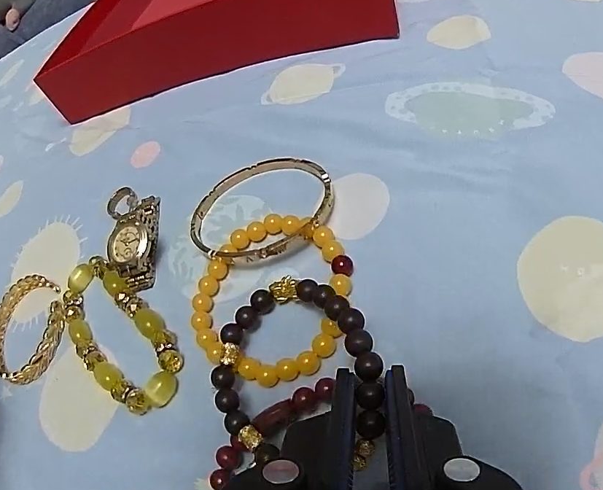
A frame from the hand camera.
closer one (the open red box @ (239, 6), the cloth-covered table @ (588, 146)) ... The cloth-covered table.
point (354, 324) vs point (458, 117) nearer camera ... Point (354, 324).
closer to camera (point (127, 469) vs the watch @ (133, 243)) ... Point (127, 469).
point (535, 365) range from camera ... 11.8 cm.
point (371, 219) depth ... 16.5 cm.
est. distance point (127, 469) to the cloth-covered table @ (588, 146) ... 21.8 cm.
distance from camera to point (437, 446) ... 7.8 cm.
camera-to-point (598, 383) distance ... 10.7 cm.
